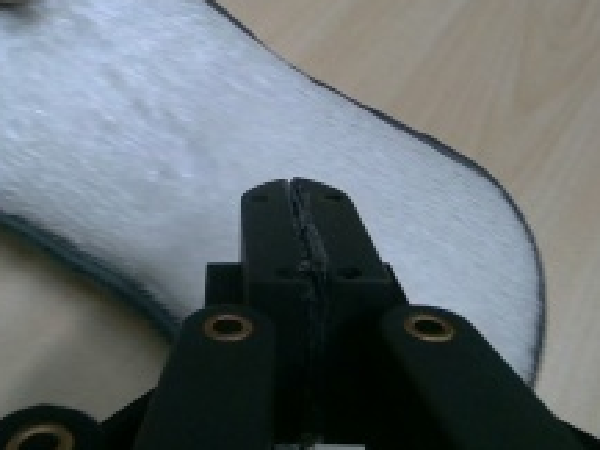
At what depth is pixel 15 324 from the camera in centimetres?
13.0

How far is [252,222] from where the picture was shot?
0.09m

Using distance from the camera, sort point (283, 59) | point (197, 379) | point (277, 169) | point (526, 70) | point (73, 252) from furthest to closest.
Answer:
point (526, 70) > point (283, 59) > point (277, 169) > point (73, 252) > point (197, 379)

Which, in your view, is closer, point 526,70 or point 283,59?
point 283,59

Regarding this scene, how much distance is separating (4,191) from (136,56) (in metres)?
0.05

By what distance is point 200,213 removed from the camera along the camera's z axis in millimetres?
136

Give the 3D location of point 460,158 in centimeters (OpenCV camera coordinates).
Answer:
(4.7, -2.0, 18.1)

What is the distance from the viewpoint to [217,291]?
8.7 centimetres

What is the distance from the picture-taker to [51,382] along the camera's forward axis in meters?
0.13

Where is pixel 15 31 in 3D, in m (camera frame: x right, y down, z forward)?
(-0.074, -0.050, 0.146)

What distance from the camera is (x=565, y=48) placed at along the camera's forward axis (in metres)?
0.23

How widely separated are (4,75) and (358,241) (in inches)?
4.08

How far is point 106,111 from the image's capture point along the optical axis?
143mm

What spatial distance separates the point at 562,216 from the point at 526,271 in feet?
0.11

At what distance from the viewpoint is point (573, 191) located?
0.20 meters

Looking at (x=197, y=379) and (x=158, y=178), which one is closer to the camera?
(x=197, y=379)

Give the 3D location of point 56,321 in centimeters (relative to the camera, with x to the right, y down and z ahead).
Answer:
(-5.6, 2.2, 13.3)

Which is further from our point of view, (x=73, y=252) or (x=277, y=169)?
(x=277, y=169)

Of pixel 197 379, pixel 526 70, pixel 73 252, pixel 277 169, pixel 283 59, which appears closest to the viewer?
pixel 197 379

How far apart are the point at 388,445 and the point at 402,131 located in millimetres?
120

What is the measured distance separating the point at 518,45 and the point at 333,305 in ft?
0.59

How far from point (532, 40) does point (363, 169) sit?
0.11 meters

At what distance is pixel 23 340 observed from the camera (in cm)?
12.9
